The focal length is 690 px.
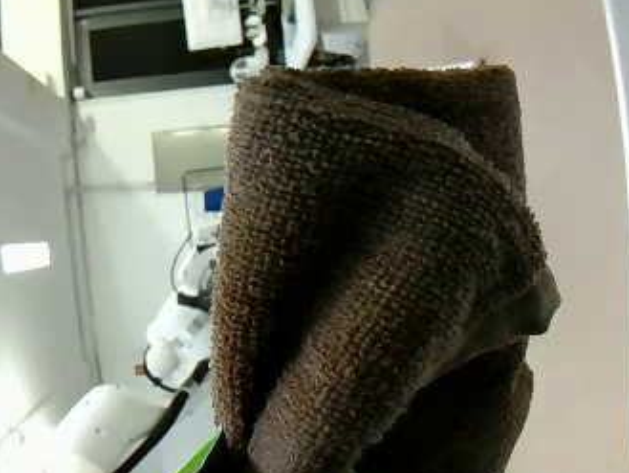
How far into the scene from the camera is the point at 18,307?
414.8 centimetres

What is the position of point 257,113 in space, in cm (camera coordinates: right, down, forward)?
(-0.9, -2.1, 11.6)

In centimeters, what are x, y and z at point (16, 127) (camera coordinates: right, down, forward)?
(-206.4, -76.8, 452.2)

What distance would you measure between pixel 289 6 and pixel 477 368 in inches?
78.90

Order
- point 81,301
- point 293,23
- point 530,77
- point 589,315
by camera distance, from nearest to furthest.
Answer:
point 589,315
point 530,77
point 293,23
point 81,301

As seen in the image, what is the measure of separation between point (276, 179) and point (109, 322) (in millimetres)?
6013

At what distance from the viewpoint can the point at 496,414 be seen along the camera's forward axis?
142mm

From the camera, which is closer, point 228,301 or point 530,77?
point 228,301

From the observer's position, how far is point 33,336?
14.356 ft

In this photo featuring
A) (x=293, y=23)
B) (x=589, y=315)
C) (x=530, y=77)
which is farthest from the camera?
(x=293, y=23)

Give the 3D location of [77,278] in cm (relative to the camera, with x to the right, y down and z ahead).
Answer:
(-192.3, 34.5, 545.9)

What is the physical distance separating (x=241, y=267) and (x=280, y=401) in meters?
0.024

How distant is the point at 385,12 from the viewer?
40.10 inches

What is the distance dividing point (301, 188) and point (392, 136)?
0.057 ft

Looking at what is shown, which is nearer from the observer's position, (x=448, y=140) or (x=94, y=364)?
(x=448, y=140)

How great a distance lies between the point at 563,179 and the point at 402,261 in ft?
1.523

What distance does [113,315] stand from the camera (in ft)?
19.114

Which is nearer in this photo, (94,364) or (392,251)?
(392,251)

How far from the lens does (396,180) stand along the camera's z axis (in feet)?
0.375

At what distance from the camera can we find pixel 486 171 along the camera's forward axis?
0.114 meters

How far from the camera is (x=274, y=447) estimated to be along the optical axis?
0.383ft

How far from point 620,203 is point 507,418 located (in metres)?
0.356

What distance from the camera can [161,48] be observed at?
5.852 m
